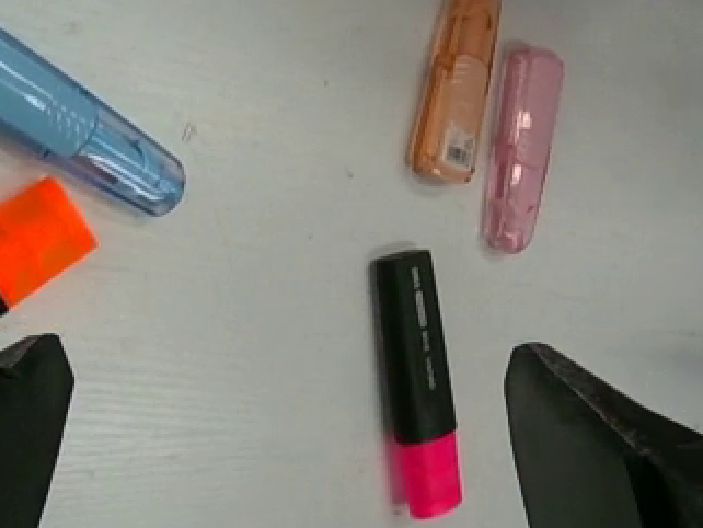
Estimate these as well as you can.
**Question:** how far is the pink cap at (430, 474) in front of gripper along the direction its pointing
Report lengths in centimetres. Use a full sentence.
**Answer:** For the fingertips to be even with the pink cap at (430, 474), the arm must advance 6.7 centimeters.

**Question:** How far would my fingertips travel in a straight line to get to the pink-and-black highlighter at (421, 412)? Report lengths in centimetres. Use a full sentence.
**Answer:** Distance from the claw tips to the pink-and-black highlighter at (421, 412) is estimated at 19.2 centimeters.

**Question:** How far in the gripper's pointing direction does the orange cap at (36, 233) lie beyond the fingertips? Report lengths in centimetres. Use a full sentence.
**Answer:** For the fingertips to be even with the orange cap at (36, 233), the arm must advance 8.0 centimeters.

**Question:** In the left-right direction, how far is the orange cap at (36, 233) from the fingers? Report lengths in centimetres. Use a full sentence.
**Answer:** The off-center distance of the orange cap at (36, 233) from the gripper centerline is 7.5 centimeters to the left.

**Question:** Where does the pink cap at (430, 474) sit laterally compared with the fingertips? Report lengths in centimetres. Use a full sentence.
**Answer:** In the left-right direction, the pink cap at (430, 474) is displaced from the claw by 5.0 centimeters to the right.

